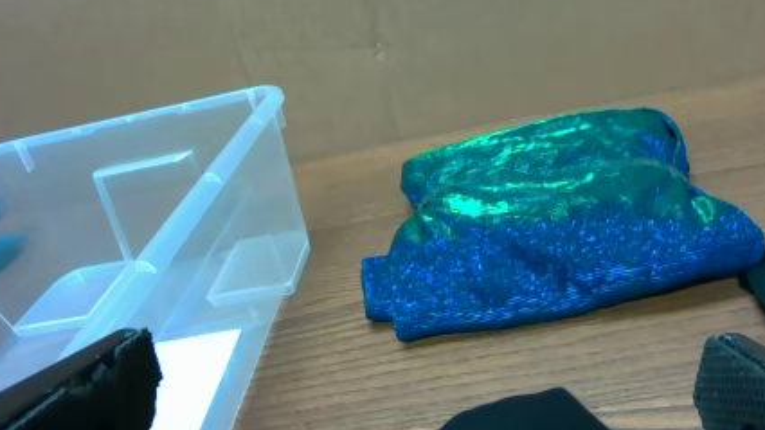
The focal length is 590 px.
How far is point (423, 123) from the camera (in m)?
0.649
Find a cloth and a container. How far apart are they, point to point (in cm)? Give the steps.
Cloth: pixel (566, 225), depth ≈ 37.1 cm
Container: pixel (114, 223), depth ≈ 50.7 cm
Gap across the image ≈ 36.2 cm
Depth gap = 50.7 - 37.1 = 13.6 cm
Total distance = √(gap across the image² + depth gap²) = √(36.2² + 13.6²) = 38.7 cm
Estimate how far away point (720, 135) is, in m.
0.505
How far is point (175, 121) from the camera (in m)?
0.466
